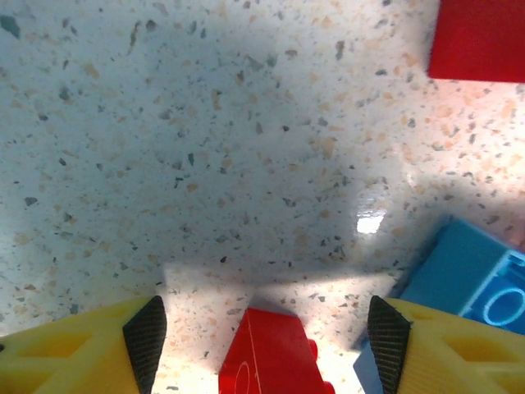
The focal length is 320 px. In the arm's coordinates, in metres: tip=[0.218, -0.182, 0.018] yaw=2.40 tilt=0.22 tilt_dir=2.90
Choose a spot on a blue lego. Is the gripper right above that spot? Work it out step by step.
Blue lego: at (471, 278)
Where the gripper would land: (261, 293)
Error right in the image ≈ 0.054 m
Error up in the image ≈ 0.013 m
Image right, in the arm's axes = (cos(yaw), sin(yaw)) = (cos(2.40), sin(2.40)) = (-0.737, 0.675)
Image up, in the arm's axes = (-sin(yaw), cos(yaw)) = (-0.675, -0.737)
Move = error right × image right + error up × image up = 0.054 × (-0.737, 0.675) + 0.013 × (-0.675, -0.737) = (-0.049, 0.027) m
Goal = tip + move = (0.218, -0.182) + (-0.049, 0.027) = (0.169, -0.155) m
Distance to move = √((-0.049)² + 0.027²) = 0.056 m
Lined up (within 0.02 m)? 0.056 ≥ 0.02, so no
